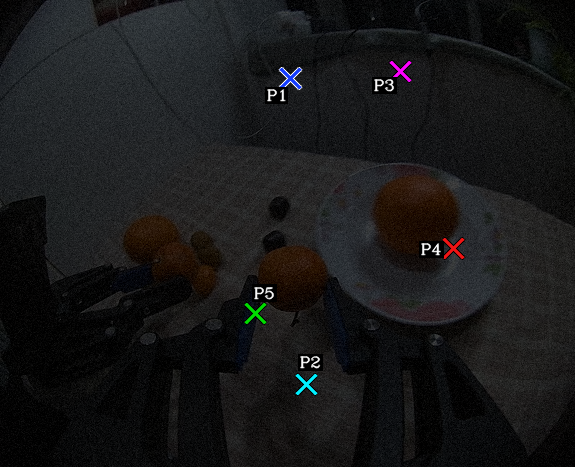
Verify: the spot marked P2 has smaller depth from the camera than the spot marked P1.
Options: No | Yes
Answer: Yes
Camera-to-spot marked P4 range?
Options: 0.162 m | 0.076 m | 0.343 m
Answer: 0.162 m
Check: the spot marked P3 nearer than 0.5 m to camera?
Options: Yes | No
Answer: Yes
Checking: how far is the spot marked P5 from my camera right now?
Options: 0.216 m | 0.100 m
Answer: 0.100 m
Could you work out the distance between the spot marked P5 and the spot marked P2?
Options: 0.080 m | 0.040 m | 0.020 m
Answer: 0.080 m
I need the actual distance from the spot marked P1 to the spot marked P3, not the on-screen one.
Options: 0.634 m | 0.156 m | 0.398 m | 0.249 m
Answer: 0.249 m
